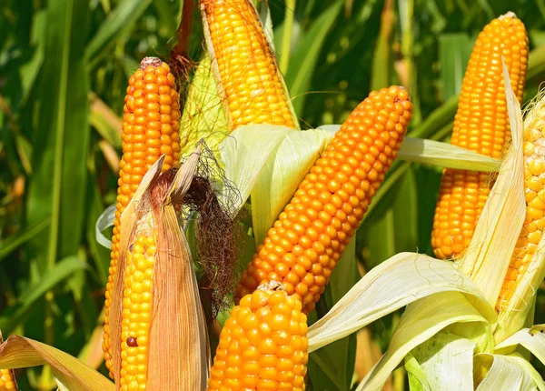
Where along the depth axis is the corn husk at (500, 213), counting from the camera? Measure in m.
0.652m
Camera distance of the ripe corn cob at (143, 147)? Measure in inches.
24.7in
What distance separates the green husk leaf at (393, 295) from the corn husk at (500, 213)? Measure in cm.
9.6cm
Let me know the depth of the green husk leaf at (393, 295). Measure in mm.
617mm
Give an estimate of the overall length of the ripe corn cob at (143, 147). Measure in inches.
8.0in
